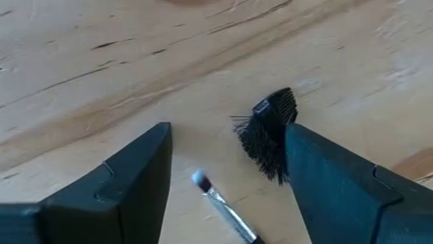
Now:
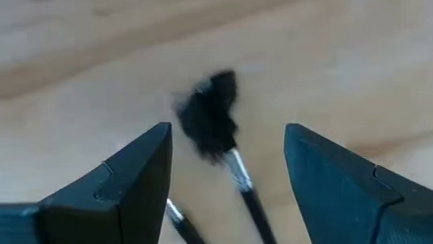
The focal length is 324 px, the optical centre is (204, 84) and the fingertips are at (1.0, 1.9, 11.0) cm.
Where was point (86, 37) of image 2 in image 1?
[146, 75]
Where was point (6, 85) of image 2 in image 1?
[82, 126]
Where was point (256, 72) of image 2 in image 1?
[315, 86]
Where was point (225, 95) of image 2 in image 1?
[283, 113]
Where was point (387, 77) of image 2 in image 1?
out of view
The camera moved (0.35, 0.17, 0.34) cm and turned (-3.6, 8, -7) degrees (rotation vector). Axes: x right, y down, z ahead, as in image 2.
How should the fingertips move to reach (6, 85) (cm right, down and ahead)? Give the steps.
Same point in image 1: (82, 126)
Lens distortion: small
Corrected for the turn = (82, 126) rotated by (3.6, -8, 7) degrees = (25, 89)
Parallax in x = 25 - 6 = 19 px
Pixels from centre = 25 - 204 = -179 px
Depth = (focal length * move right - pixels from centre * move ahead) / parallax = (324 * 0.35 - (-179) * 0.34) / 19 = (113.4 - (-60.86)) / 19 = 174.26 / 19 = 9.2 cm
Right of the camera = (x - centre x) * depth / focal length = (6 - 204) * 9.2 / 324 = -5.6 cm
Down from the camera = (y - centre y) * depth / focal length = (85 - 84) * 9.2 / 324 = 0.0 cm
Offset = (right, down, depth) - fingertips = (-5.6, 0.0, 9.2) - (1.0, 1.9, 11.0) = (-6.6, -1.9, -1.8) cm
Between the fingers? no
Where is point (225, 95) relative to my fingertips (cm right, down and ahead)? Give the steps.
Same point in image 1: (283, 113)
Lens distortion: small
Corrected for the turn = (283, 113) rotated by (3.6, -8, 7) degrees = (233, 99)
Parallax in x = 233 - 225 = 8 px, too small to triangulate
Depth by eye ~ 11.2 cm
Right of the camera = (x - centre x) * depth / focal length = (225 - 204) * 11.2 / 324 = 0.7 cm
Down from the camera = (y - centre y) * depth / focal length = (95 - 84) * 11.2 / 324 = 0.4 cm
Offset = (right, down, depth) - fingertips = (0.7, 0.4, 11.2) - (1.0, 1.9, 11.0) = (-0.3, -1.5, 0.2) cm
Between the fingers? maybe
